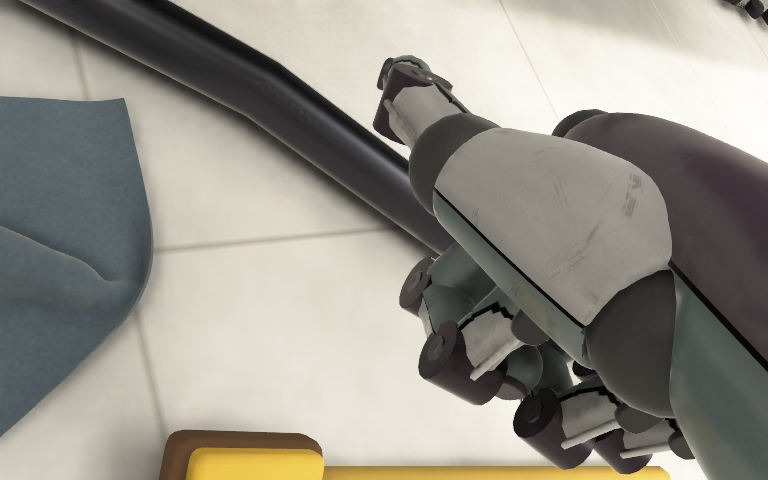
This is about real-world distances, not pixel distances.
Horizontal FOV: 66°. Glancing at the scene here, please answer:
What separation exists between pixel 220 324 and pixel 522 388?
0.578 feet

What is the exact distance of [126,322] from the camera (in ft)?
0.827

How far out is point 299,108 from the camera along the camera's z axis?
0.320 metres

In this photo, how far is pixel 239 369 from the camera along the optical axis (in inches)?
10.67

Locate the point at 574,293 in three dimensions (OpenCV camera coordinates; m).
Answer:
(0.027, 0.008, 0.084)

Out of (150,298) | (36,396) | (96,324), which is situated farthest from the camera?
(150,298)

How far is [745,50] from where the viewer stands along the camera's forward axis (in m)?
1.036

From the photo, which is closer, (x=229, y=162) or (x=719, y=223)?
(x=719, y=223)

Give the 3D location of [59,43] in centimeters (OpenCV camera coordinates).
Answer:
(-16.1, -9.7, 29.2)

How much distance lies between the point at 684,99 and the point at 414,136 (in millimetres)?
749

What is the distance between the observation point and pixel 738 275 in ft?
0.224

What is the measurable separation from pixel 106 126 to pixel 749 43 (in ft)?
3.820

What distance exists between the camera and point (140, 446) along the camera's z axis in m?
0.235

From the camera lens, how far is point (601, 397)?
0.425 feet

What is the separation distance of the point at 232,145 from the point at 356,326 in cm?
12.0

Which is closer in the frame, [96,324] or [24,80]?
[96,324]

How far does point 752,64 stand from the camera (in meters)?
1.021

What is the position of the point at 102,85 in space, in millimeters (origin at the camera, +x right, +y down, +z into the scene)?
(-141, -77, 295)

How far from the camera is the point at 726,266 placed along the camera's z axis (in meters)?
0.070

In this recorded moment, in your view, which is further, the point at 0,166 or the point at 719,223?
the point at 0,166

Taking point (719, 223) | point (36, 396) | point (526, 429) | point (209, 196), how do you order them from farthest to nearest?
1. point (209, 196)
2. point (36, 396)
3. point (526, 429)
4. point (719, 223)

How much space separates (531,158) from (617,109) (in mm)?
588

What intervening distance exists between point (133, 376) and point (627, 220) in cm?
22.0
